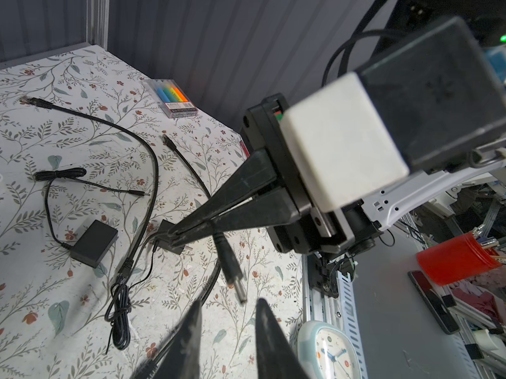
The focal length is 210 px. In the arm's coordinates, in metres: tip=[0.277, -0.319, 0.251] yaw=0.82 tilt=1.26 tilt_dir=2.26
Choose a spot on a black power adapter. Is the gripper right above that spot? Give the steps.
Black power adapter: pixel (94, 242)
Going straight down, the gripper lands at: (146, 374)
Error right in the picture ≈ -0.103 m
Error up in the picture ≈ 0.122 m
Picture right, in the arm's axes = (cos(yaw), sin(yaw)) = (cos(0.82), sin(0.82)) = (0.682, 0.731)
Picture up, in the arm's axes = (-sin(yaw), cos(yaw)) = (-0.731, 0.682)
Move = error right × picture right + error up × picture up = -0.103 × (0.682, 0.731) + 0.122 × (-0.731, 0.682) = (-0.159, 0.008) m
Goal = tip + move = (0.277, -0.319) + (-0.159, 0.008) = (0.118, -0.311) m
Distance to move = √((-0.159)² + 0.008²) = 0.159 m
Lined up (within 0.02 m)? 0.159 ≥ 0.02, so no
